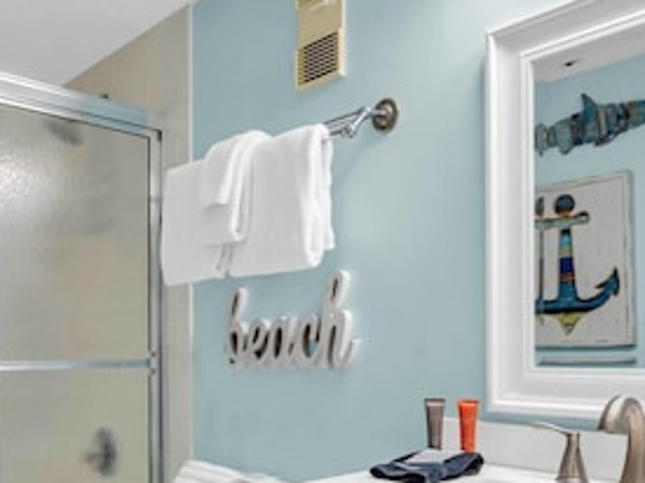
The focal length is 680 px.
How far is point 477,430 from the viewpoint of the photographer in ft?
4.24

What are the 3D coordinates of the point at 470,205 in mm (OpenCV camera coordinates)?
(281, -60, 1408)

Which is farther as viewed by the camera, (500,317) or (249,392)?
(249,392)

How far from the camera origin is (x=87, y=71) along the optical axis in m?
2.59

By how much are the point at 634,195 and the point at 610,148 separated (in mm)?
93

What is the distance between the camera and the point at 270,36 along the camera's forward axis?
1.91m

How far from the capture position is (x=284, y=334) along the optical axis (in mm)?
1699

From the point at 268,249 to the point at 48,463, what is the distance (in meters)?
1.00

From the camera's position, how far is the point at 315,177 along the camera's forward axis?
5.09 feet

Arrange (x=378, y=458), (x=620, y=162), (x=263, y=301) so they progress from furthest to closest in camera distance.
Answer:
(x=263, y=301) > (x=378, y=458) > (x=620, y=162)

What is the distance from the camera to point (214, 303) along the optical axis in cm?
198

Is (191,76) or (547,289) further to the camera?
(191,76)

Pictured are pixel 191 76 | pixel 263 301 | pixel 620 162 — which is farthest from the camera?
pixel 191 76

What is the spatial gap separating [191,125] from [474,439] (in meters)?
1.34

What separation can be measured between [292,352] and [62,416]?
2.64 feet

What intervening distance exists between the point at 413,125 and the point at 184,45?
0.98 meters

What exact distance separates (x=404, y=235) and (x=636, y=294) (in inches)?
19.1

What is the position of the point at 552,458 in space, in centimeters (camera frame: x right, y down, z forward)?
(40, 39, 121)

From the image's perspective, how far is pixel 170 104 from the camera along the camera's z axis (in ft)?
7.32

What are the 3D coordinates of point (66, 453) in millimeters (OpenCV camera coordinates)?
(-791, 654, 1933)

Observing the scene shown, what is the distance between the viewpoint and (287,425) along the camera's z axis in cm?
170

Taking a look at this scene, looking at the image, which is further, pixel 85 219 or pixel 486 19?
pixel 85 219

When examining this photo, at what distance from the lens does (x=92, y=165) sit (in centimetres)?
212
